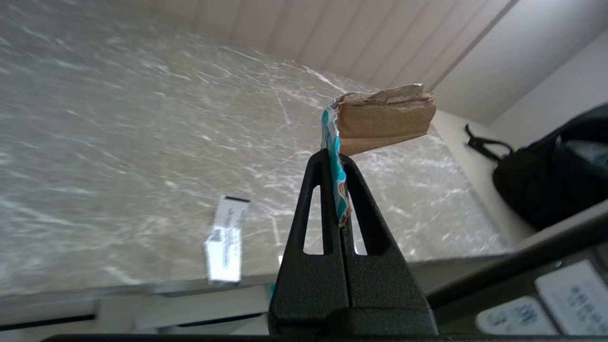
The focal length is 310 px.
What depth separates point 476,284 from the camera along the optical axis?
78.1cm

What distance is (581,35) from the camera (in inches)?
35.62

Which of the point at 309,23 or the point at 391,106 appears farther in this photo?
the point at 309,23

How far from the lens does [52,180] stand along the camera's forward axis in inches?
13.03

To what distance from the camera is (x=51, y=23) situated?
0.477 meters

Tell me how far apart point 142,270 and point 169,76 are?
345mm

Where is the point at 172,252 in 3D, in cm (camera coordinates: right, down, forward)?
(-14.4, 8.5, 34.1)

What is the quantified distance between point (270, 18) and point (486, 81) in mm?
729

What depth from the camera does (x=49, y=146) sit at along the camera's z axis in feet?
1.158

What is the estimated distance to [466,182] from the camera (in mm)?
786

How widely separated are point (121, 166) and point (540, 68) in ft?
3.946

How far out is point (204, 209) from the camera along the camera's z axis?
0.395 meters

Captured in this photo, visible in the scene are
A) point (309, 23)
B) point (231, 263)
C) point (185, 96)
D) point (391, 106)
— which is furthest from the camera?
point (309, 23)

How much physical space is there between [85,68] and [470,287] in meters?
0.935

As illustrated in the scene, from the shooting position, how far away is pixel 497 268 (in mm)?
743

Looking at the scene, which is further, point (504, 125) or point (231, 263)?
point (504, 125)

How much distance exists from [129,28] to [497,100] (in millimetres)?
1127

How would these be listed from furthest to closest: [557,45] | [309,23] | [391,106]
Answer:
[557,45], [309,23], [391,106]

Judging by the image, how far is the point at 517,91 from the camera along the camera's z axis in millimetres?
1068

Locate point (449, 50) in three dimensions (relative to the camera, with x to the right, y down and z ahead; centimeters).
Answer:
(40.4, -34.3, 85.3)

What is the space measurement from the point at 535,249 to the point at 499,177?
9.22 inches

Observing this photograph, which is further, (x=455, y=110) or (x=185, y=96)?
(x=455, y=110)

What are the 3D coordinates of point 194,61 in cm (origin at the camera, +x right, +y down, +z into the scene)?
(-20.4, -21.3, 58.6)
